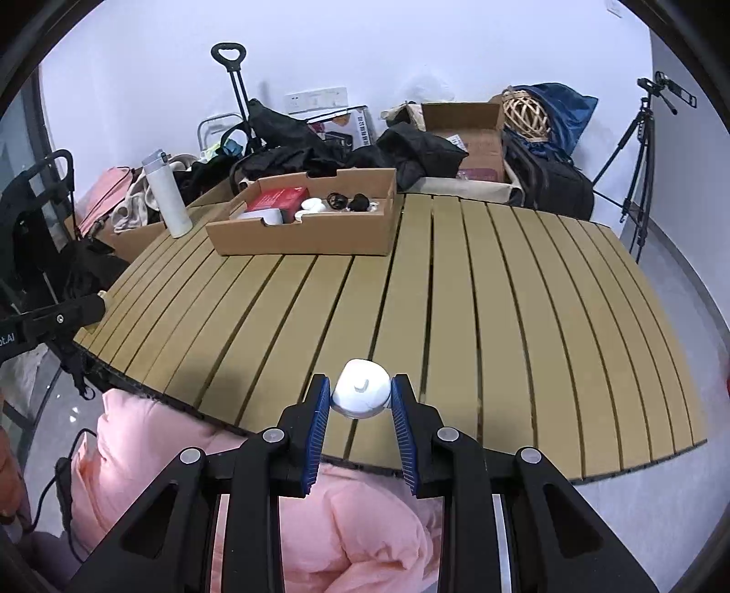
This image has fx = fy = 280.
depth at point (339, 304): 13.9 in
camera range to point (137, 187): 25.3 in
shallower of point (229, 98) and point (301, 539): point (301, 539)
nearest to cam (point (174, 271)|point (381, 375)): point (381, 375)
estimated depth of point (146, 167): 16.8 in
